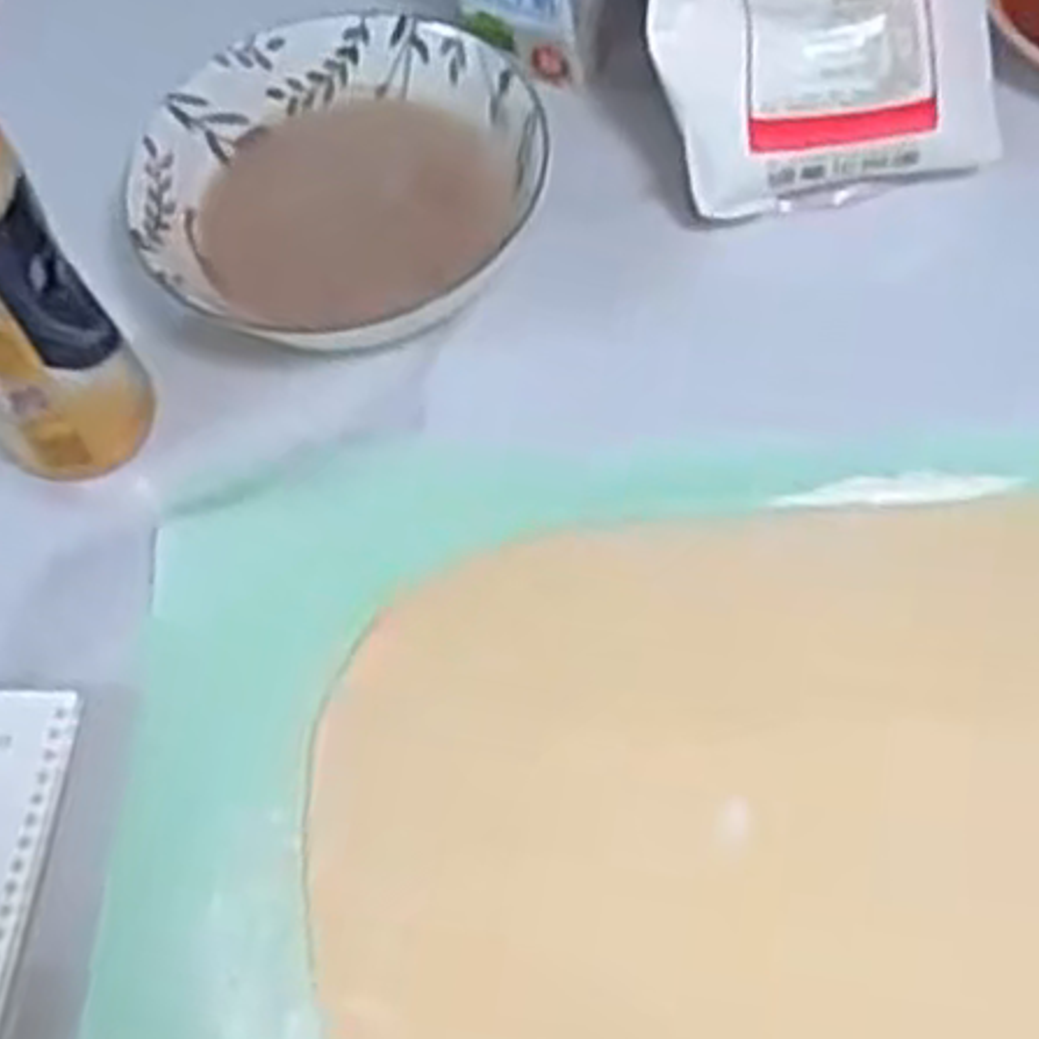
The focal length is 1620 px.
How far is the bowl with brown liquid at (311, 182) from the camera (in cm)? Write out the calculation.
Edges: (126, 182), (546, 182)
Actual size ≈ 18.7 cm
Size in pixels = 546 - 126 = 420 px
Depth = focal length × actual size / size in pixels = 1620 × 18.7 / 420 = 72.1 cm
